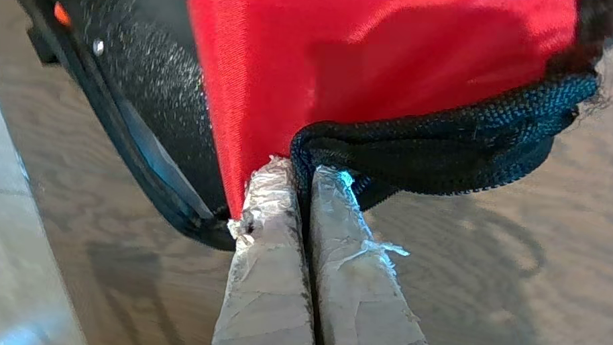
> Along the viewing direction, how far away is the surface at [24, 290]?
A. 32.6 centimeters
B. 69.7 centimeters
B.
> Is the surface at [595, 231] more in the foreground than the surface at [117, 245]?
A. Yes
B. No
A.
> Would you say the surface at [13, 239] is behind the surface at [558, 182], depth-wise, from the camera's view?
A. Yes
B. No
A.
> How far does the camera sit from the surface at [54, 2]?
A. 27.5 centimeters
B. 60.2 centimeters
A.
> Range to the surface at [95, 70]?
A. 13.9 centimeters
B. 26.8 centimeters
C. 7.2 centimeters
B.
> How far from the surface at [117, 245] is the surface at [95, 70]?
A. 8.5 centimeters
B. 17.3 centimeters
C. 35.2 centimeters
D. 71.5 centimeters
C.
